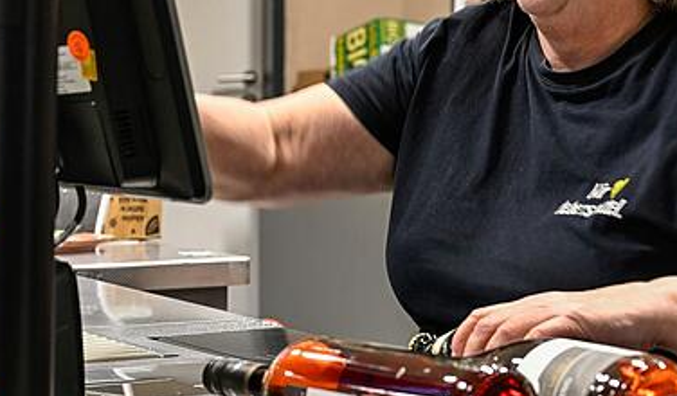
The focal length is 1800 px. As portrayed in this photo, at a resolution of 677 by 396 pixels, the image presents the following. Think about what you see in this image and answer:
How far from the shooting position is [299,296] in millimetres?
4989

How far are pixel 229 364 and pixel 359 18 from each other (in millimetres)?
6839

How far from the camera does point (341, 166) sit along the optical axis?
2.39 metres

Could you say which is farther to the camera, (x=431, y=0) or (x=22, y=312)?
(x=431, y=0)

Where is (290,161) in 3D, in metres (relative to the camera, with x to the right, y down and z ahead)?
(-0.06, -0.05, 2.35)

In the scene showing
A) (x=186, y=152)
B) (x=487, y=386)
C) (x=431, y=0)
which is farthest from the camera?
(x=431, y=0)

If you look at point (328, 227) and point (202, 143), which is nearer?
point (202, 143)

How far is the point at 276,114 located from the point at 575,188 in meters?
0.47

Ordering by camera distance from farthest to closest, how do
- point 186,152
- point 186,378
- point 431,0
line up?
point 431,0
point 186,378
point 186,152

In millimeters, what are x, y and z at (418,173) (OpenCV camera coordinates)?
(100, -30, 2244)

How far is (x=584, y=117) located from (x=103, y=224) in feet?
5.27

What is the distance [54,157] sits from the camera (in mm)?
1239

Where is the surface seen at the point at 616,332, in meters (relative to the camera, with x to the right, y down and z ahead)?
(0.25, 0.12, 1.63)

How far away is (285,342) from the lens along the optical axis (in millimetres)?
1905

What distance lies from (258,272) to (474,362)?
3.81 m

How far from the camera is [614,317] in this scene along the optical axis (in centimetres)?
163

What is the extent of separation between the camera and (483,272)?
2.08 metres

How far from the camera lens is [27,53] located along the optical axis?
1.23m

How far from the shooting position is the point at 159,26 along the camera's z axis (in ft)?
4.60

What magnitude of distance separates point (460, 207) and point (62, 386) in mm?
769

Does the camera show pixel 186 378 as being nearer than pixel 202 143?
No

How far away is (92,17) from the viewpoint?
4.68 ft

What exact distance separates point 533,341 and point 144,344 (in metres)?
0.66
